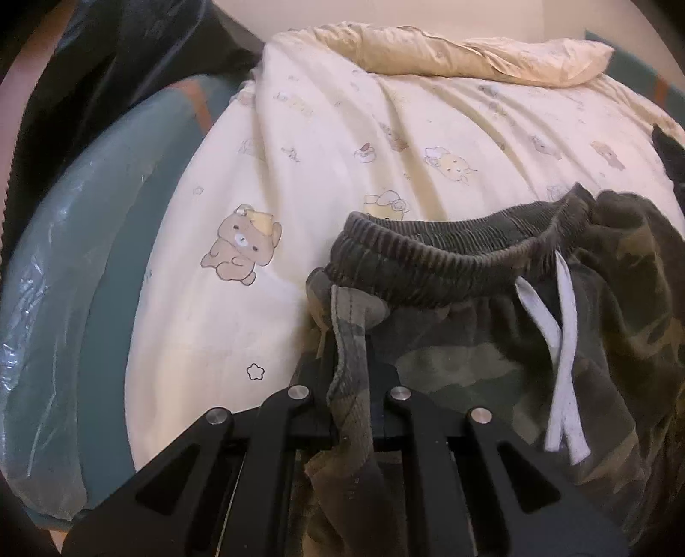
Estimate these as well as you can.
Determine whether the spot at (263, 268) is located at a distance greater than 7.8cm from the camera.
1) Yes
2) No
1) Yes
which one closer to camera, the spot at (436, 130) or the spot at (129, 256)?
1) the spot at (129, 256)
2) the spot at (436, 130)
1) the spot at (129, 256)
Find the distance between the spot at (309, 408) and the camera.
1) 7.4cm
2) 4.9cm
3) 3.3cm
1) 7.4cm
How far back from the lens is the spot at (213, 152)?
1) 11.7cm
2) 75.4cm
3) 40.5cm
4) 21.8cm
4) 21.8cm
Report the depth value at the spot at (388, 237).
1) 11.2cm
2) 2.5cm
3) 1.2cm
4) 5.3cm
1) 11.2cm
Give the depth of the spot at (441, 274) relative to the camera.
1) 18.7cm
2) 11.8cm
2) 11.8cm
